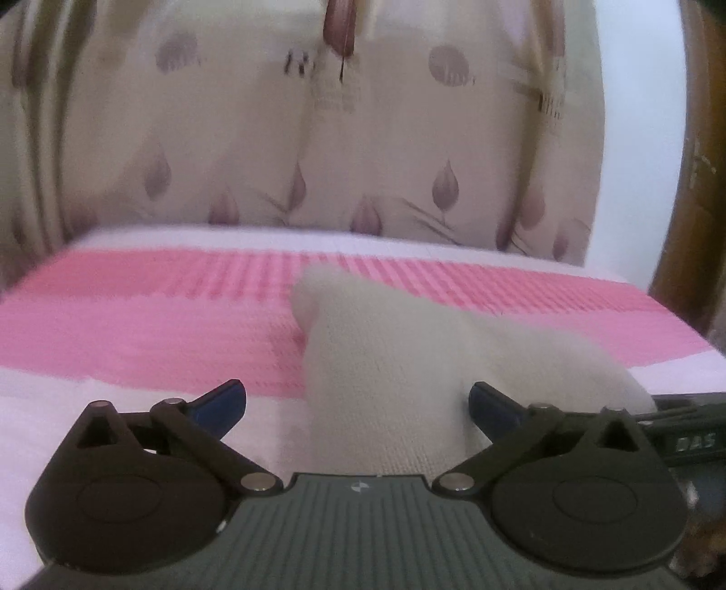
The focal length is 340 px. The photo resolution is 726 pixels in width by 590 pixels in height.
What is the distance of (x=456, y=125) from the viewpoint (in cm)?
52.6

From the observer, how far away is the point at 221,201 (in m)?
0.52

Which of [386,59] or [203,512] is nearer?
[203,512]

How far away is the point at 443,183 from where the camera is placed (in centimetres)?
57.6

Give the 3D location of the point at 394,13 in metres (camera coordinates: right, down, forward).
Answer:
(0.056, -0.470, 0.403)

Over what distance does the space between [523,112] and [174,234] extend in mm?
663

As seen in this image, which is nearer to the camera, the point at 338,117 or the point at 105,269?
the point at 105,269

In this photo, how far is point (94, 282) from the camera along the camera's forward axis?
0.31 metres

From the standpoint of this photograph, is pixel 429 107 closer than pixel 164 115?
No

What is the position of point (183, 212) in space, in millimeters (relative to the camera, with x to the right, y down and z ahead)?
(-300, -154, 513)

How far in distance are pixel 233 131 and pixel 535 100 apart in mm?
542

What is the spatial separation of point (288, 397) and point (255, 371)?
3.5 centimetres

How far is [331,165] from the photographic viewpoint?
516 millimetres

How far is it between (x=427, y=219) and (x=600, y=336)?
14.53 inches

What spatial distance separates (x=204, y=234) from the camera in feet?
1.65

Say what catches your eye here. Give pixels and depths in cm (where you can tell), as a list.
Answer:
- cream knitted garment [386, 363]
- leaf-printed beige curtain [363, 136]: 50.9 cm

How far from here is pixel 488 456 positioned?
0.227ft

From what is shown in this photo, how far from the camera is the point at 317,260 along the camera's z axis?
0.47m
